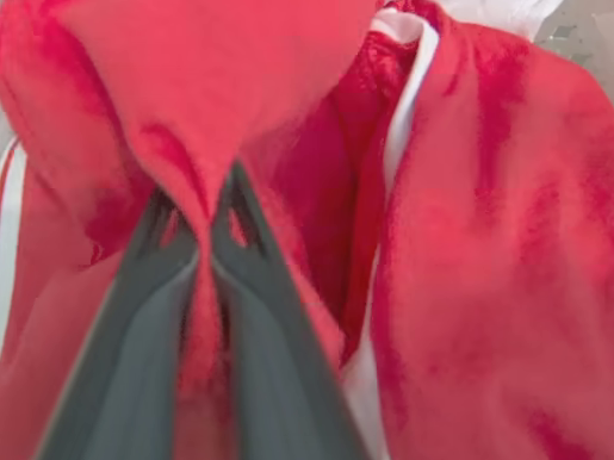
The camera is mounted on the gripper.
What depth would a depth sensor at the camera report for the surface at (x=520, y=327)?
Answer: About 17.2 cm from the camera.
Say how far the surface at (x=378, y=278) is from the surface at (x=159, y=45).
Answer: About 9.0 cm.
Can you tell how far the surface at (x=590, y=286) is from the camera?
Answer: Its depth is about 19.2 cm.
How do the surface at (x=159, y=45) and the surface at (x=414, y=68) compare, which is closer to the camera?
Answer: I'd say the surface at (x=159, y=45).
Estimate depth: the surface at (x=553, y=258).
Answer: Roughly 19.0 cm.
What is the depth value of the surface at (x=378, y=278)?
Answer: The camera is 16.2 cm from the surface at (x=378, y=278).
